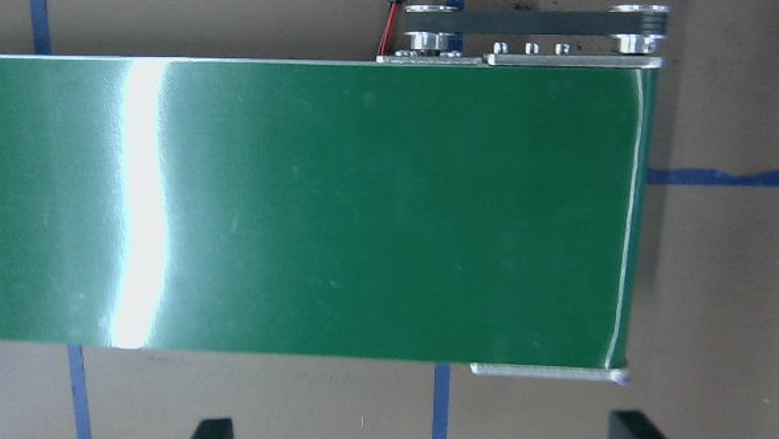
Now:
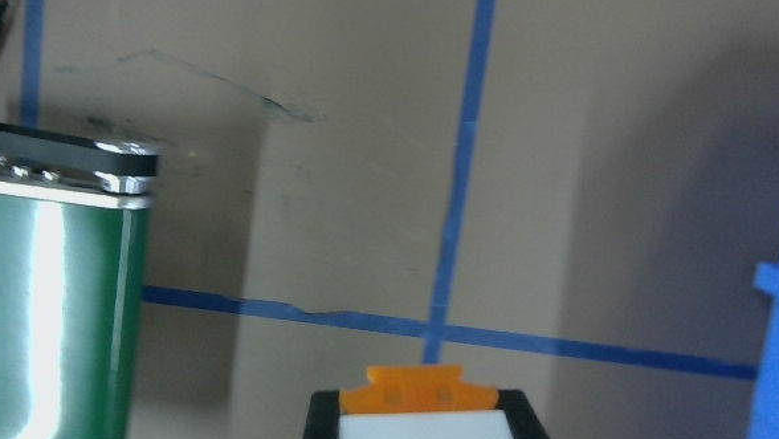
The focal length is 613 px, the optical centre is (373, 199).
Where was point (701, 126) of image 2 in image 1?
out of view
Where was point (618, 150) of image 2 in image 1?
out of view
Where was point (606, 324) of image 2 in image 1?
out of view
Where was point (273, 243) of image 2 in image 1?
[700, 109]
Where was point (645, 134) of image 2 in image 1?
out of view
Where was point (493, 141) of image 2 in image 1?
out of view
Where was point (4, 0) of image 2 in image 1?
out of view
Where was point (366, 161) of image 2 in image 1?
out of view
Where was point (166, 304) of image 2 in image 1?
hidden
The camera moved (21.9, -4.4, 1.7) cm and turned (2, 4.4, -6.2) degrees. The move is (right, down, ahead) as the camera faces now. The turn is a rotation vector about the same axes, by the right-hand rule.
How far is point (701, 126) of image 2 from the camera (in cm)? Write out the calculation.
Match in image 1: out of view, so can't triangulate
Depth ≈ 32.9 cm
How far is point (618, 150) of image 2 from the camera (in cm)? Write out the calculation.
Match in image 1: out of view, so can't triangulate
Depth ≈ 33.2 cm
